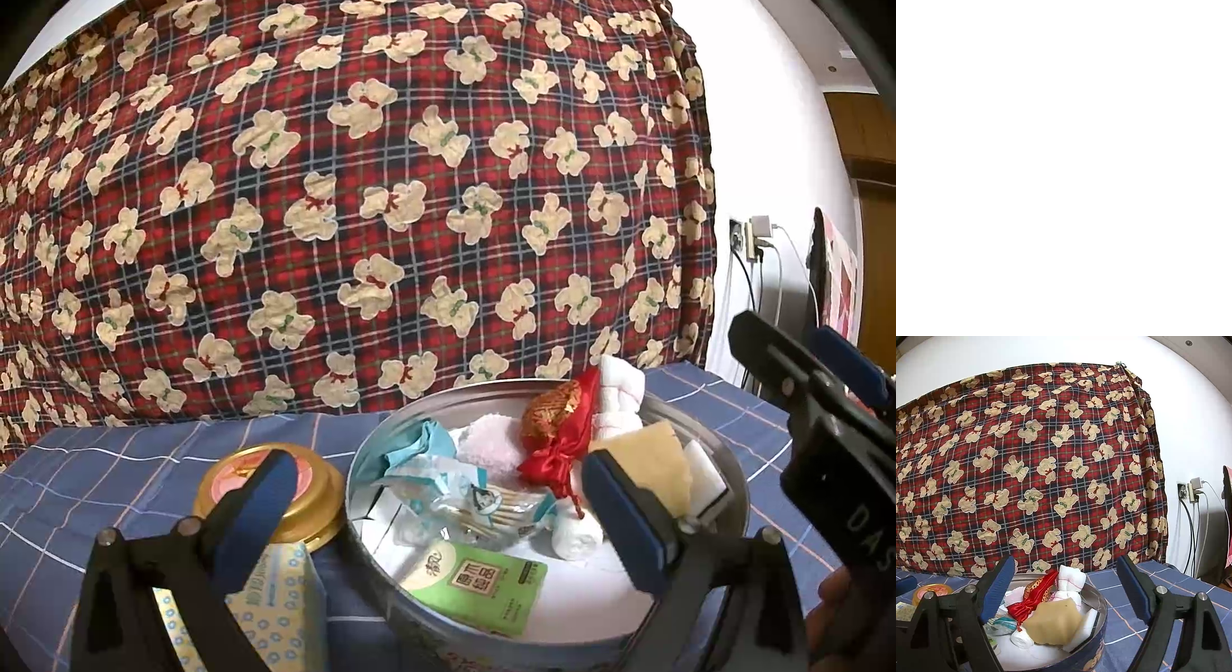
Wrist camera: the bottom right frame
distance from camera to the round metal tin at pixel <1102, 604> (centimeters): 19.8
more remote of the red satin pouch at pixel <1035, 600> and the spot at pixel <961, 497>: spot at pixel <961, 497>
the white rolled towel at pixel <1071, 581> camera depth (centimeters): 25.8
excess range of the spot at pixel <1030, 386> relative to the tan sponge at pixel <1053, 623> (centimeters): 31.2
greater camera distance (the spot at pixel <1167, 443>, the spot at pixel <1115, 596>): spot at pixel <1167, 443>
